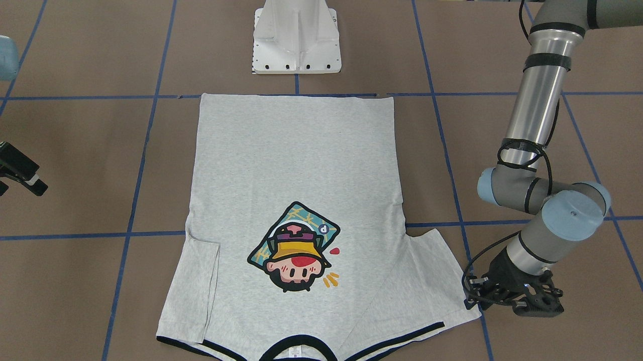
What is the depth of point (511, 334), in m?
0.754
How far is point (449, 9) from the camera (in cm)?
118.4
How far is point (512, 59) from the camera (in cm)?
109.6
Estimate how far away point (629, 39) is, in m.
1.152
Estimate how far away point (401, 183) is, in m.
0.891
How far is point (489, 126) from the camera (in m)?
0.984
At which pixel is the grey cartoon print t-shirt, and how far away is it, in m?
(297, 244), 0.813 m
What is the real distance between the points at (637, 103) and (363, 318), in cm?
106.6
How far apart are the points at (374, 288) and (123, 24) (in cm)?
108.7
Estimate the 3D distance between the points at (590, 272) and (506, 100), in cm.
50.6
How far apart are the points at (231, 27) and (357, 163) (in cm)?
61.8
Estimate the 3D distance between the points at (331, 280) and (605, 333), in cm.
61.3
